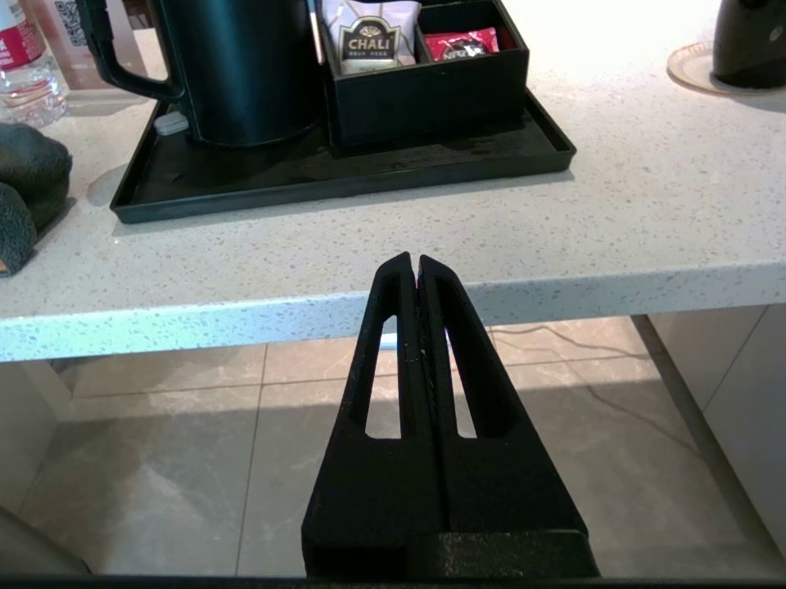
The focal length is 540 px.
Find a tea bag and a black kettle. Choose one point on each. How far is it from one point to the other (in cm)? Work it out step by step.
Tea bag: at (370, 25), depth ≈ 46.8 cm
Black kettle: at (242, 84), depth ≈ 44.1 cm
Gap in the image plane ≈ 12.1 cm
Depth gap = 46.8 - 44.1 = 2.7 cm
Total distance = √(gap in the image plane² + depth gap²) = √(12.1² + 2.7²) = 12.4 cm
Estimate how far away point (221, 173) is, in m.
0.448
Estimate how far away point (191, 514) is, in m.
1.188
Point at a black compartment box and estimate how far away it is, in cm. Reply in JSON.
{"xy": [428, 96], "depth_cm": 45.9}
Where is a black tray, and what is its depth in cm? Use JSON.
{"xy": [188, 178], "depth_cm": 44.4}
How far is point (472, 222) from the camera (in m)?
0.389
